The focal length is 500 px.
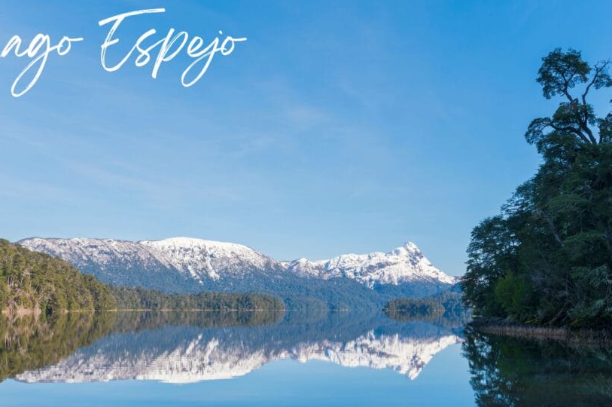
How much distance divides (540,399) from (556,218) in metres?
36.1

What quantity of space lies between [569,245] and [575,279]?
3600 millimetres

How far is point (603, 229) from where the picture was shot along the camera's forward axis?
135 ft

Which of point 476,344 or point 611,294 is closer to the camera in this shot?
point 611,294

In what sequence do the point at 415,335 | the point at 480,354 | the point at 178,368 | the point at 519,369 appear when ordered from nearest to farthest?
the point at 519,369 → the point at 178,368 → the point at 480,354 → the point at 415,335

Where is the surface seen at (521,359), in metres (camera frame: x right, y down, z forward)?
(13.08, 9.50, 29.66)

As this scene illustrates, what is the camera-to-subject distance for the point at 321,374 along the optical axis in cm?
2739

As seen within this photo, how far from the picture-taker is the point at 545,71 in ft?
151

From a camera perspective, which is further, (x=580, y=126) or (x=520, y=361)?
(x=580, y=126)

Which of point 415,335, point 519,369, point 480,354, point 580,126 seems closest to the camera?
point 519,369

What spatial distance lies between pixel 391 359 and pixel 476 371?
10287 millimetres

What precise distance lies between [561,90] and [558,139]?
501cm

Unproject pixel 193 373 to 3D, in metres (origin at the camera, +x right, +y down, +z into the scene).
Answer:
(-6.33, 9.53, 27.50)

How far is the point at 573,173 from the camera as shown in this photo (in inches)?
1660

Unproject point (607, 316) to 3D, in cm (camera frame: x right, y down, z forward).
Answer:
(2468, 924, 4012)

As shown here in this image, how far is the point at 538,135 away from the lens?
155ft

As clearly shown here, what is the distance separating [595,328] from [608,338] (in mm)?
2385

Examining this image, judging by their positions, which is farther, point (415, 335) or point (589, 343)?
point (415, 335)

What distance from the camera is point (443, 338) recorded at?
6440cm

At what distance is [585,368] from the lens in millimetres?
24576

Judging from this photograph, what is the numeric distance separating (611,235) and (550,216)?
19.7 feet

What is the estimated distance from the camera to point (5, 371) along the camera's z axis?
2511cm

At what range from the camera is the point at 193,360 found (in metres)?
34.4
